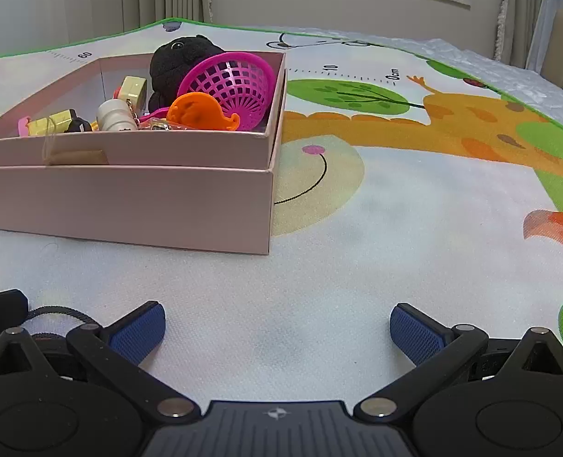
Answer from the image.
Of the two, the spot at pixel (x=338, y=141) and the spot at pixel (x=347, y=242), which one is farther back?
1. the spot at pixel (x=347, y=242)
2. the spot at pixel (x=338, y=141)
2.
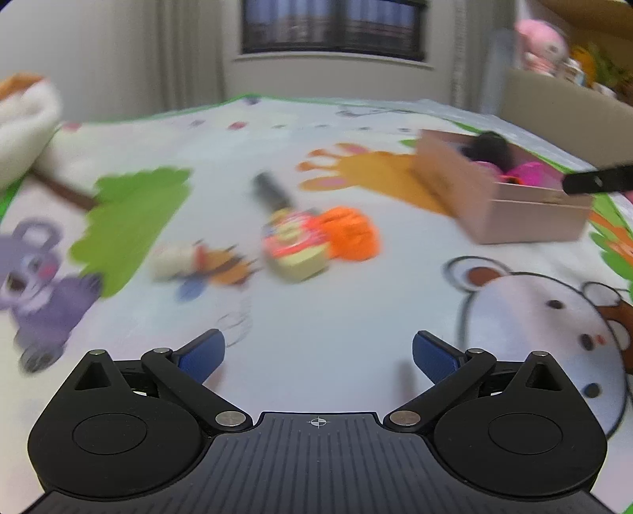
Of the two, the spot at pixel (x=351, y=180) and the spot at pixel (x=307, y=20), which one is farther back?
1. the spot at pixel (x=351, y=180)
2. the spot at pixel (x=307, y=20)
2.
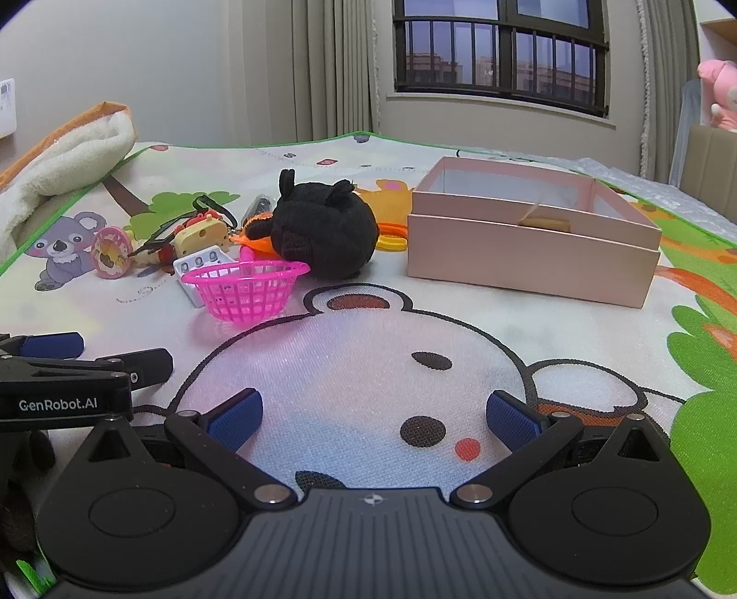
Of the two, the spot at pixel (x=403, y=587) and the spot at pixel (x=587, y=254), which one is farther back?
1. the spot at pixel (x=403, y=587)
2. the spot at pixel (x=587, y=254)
2.
